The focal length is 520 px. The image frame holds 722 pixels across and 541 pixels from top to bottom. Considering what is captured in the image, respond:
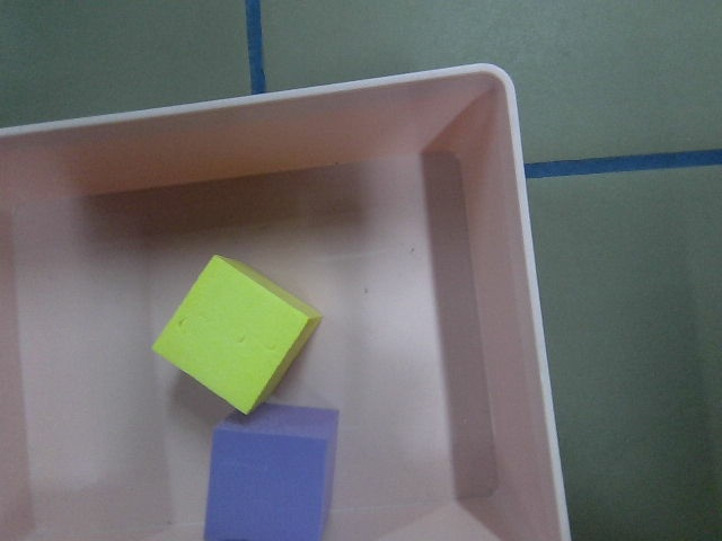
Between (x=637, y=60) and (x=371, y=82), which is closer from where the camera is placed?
(x=371, y=82)

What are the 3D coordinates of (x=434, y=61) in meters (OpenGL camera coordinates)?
(0.048, 0.137, -0.343)

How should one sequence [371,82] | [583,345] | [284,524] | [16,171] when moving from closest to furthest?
[371,82] < [284,524] < [16,171] < [583,345]

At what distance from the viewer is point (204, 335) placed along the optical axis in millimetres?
279

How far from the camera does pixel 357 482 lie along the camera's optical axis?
33.1 cm

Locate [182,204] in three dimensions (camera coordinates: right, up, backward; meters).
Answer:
(-0.119, 0.043, -0.345)

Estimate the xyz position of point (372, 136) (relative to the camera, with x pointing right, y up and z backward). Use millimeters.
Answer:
(6, 77, -303)

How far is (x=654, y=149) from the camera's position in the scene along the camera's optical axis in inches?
13.13

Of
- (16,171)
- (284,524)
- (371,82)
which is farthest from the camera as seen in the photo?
(16,171)

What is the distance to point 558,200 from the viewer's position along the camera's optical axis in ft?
1.097

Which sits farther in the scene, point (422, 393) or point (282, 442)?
point (422, 393)

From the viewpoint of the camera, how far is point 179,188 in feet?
1.138

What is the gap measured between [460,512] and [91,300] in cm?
27.1

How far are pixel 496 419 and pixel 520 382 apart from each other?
66 millimetres

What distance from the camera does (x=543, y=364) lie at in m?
0.230

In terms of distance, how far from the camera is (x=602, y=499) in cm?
32.4

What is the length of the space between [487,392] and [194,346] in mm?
180

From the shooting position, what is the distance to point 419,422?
33.1 centimetres

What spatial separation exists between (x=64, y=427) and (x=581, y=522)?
1.102 feet

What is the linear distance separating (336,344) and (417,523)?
11.7cm

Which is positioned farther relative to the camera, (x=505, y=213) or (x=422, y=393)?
(x=422, y=393)

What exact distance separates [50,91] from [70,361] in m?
0.184

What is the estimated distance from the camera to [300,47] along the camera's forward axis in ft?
1.143
